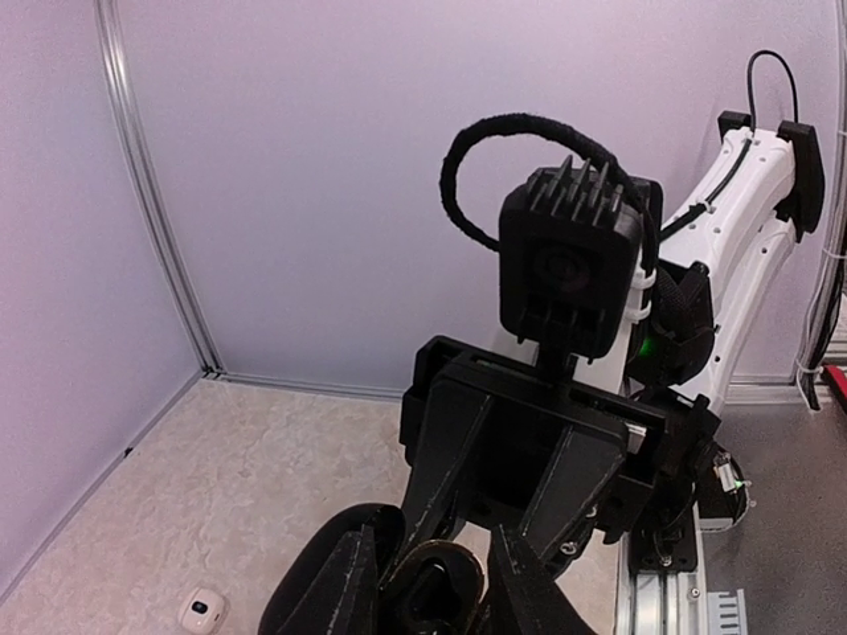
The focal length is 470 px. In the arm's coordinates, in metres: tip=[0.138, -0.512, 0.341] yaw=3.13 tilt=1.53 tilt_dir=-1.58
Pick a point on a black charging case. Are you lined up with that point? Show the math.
Black charging case: at (430, 588)
Where the gripper would land if lowered straight down: (435, 568)
Error right in the picture: about -0.002 m
Error up in the picture: about -0.003 m
Picture right, in the arm's axes = (cos(yaw), sin(yaw)) = (cos(3.13), sin(3.13)) = (-1.000, 0.012)
Picture up, in the arm's axes = (-sin(yaw), cos(yaw)) = (-0.012, -1.000)
Move = error right * picture right + error up * picture up = -0.002 * (-1.000, 0.012) + (-0.003) * (-0.012, -1.000) = (0.002, 0.003) m
Goal = tip + move = (0.138, -0.512) + (0.002, 0.003) = (0.140, -0.509) m
Length of the move = sqrt(0.002^2 + 0.003^2) = 0.004 m
Lined up (within 0.02 m)? 0.004 < 0.02, so yes
